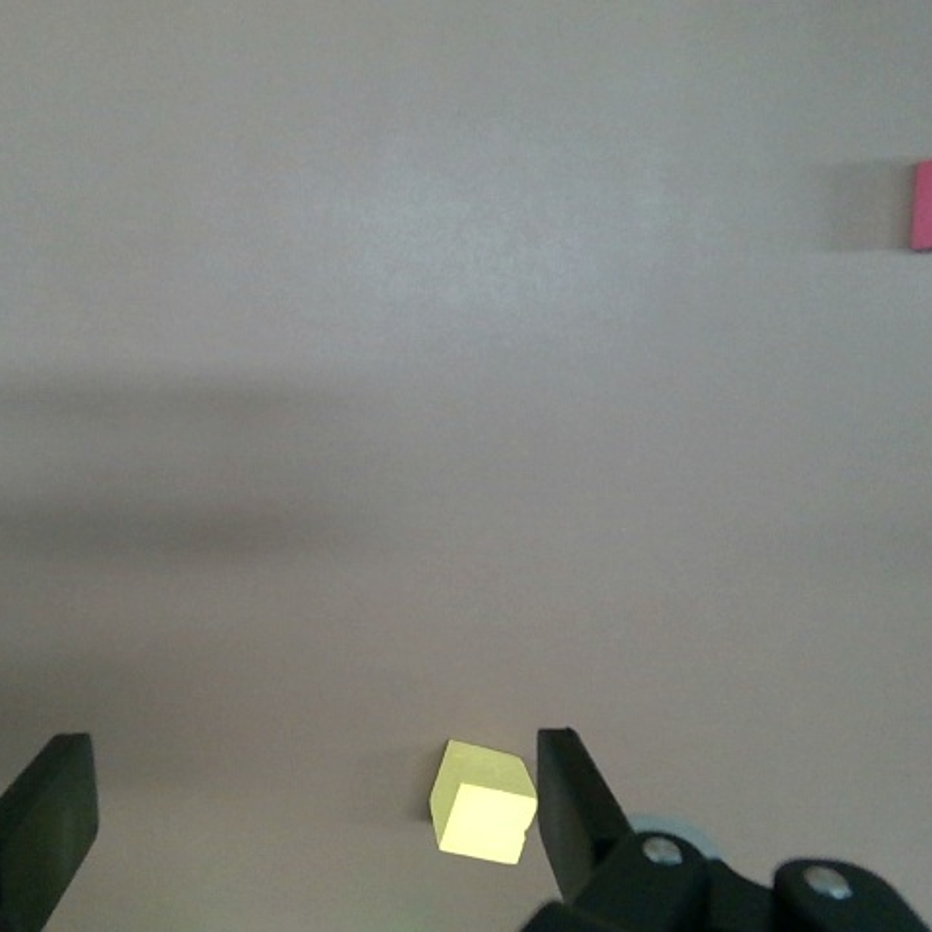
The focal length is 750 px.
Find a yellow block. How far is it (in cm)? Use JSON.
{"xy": [482, 791], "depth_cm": 55.5}
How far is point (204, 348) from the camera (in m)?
0.54
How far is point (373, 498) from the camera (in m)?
0.56
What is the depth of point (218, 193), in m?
0.52
